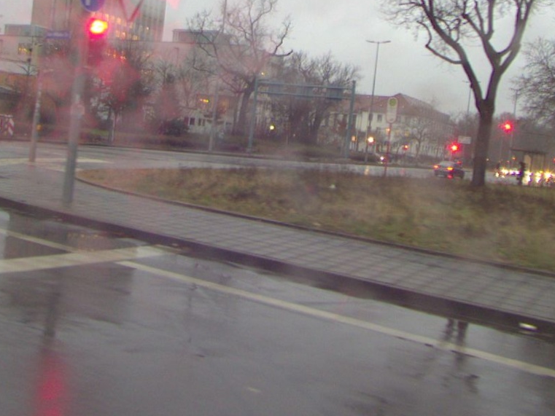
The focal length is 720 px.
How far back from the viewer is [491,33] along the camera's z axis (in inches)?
1066

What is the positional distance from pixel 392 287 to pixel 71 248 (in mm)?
3940

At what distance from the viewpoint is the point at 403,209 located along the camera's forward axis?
1514 centimetres

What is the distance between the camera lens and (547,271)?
10.9 m

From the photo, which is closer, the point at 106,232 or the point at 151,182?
the point at 106,232

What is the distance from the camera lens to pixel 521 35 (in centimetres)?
2687

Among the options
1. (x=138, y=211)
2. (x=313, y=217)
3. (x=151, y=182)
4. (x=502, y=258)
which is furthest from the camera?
(x=151, y=182)

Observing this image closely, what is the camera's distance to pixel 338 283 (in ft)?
29.8

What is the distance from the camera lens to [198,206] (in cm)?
1351

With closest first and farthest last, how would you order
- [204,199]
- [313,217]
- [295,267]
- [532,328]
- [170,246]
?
[532,328] < [295,267] < [170,246] < [313,217] < [204,199]

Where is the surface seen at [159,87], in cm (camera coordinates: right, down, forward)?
(-217, -212, 1293)

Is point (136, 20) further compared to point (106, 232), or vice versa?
point (136, 20)

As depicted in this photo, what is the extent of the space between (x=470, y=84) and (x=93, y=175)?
16.1 meters

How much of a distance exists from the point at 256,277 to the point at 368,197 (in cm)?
787

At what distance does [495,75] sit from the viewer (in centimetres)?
2728

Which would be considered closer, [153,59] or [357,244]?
[357,244]

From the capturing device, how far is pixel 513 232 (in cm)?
1354

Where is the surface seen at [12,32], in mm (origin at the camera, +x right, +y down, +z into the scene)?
(-4590, -2915, 11973)

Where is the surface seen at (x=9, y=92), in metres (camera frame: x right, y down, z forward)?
(-4.63, -1.93, 12.05)

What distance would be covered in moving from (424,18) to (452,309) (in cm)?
1876

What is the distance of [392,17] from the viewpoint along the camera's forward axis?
26587mm

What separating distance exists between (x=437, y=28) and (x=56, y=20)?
17974 mm

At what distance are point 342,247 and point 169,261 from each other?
306 cm
